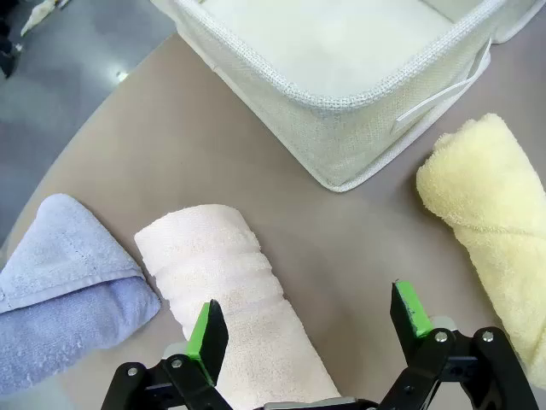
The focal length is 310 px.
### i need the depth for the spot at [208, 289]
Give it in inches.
7.3 in

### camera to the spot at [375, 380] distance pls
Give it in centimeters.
22.1 cm

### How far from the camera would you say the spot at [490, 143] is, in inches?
6.0 in

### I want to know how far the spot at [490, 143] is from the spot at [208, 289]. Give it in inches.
7.8 in

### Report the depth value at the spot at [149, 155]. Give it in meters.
0.296 m

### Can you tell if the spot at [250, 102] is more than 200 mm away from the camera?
Yes

